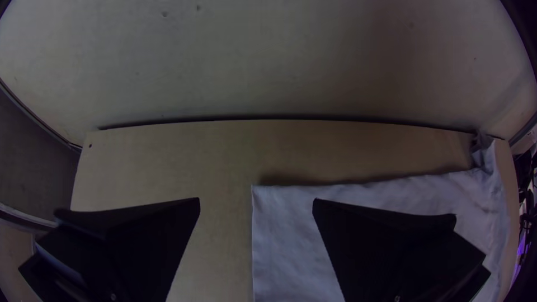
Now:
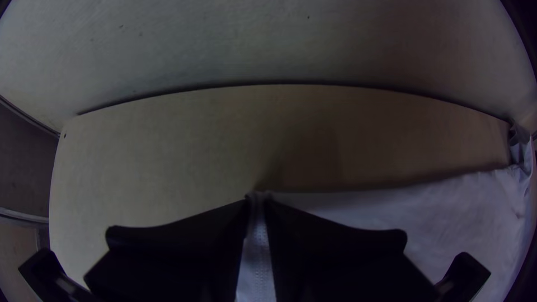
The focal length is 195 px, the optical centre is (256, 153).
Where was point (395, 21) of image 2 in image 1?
[355, 75]
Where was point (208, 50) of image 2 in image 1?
[229, 93]
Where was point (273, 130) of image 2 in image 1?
[272, 149]
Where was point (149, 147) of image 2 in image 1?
[183, 159]
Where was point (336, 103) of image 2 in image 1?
[312, 132]
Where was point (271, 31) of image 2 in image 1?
[272, 85]
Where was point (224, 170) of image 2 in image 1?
[241, 175]
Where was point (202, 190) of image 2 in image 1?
[226, 188]
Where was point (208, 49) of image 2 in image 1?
[229, 93]
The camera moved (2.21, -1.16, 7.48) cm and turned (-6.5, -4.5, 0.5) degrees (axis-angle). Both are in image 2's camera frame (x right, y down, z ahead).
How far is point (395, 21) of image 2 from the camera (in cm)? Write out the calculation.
Match in image 1: (355, 75)
Lens distortion: too large to triangulate
Depth by eye ≈ 8.4 cm
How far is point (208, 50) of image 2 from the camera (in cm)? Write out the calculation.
Match in image 1: (229, 93)
Lens distortion: too large to triangulate
Depth by eye ≈ 13.2 cm
